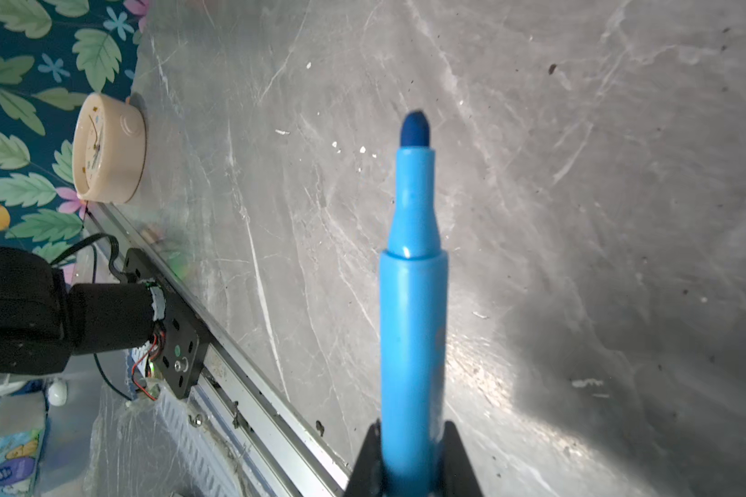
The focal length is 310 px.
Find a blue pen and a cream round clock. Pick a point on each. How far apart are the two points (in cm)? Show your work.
Blue pen: pixel (411, 258), depth ≈ 5.7 cm
Cream round clock: pixel (111, 133), depth ≈ 36.5 cm
Gap in the image plane ≈ 38.4 cm
Depth gap = 36.5 - 5.7 = 30.8 cm
Straight-line distance = √(gap in the image plane² + depth gap²) = √(38.4² + 30.8²) = 49.2 cm
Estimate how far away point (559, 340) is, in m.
0.140
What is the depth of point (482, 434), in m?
0.156
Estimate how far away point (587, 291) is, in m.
0.135
